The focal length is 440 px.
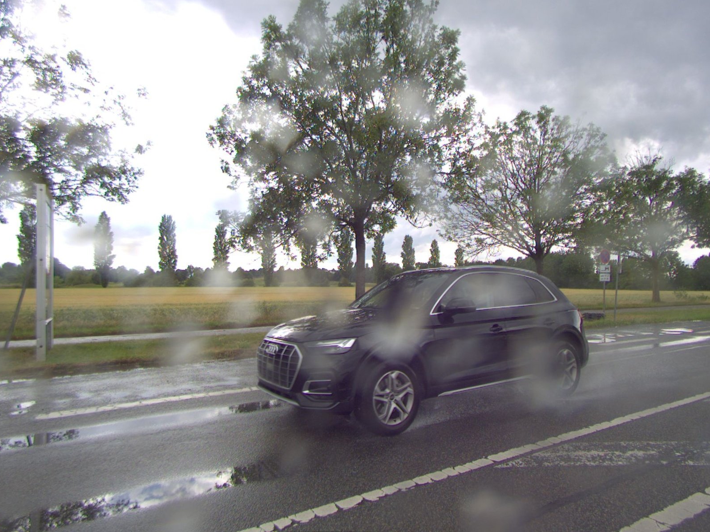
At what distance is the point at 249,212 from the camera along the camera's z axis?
1705cm

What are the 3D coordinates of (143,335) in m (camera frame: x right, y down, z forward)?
(-5.59, 1.76, 11.29)

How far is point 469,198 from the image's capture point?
26414 mm

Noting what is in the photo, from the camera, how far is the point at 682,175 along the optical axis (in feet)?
110

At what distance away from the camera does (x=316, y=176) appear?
19177 mm

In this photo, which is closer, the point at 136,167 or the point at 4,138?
the point at 4,138

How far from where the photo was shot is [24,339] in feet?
35.8

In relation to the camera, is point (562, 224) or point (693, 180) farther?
point (693, 180)

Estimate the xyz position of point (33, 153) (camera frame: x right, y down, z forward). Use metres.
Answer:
(-9.67, -3.26, 12.69)

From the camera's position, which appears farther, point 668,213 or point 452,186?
point 668,213

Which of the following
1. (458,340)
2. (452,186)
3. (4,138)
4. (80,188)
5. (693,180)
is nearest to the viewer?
(458,340)

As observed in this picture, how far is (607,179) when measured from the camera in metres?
23.6

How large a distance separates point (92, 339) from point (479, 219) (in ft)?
72.7

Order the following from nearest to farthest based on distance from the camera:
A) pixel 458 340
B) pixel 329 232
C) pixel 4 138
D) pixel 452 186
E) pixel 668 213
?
1. pixel 458 340
2. pixel 4 138
3. pixel 329 232
4. pixel 452 186
5. pixel 668 213

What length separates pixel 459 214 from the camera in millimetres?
28260

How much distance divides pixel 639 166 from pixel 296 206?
31075mm

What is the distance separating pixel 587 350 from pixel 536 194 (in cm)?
2100

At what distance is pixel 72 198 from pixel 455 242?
19.8 meters

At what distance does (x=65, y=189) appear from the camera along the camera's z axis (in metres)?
16.9

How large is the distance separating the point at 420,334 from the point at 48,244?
9.14 m

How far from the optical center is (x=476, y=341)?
4.82m

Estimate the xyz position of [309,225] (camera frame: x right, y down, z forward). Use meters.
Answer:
(-2.07, -1.77, 19.53)

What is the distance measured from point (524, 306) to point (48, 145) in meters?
13.6
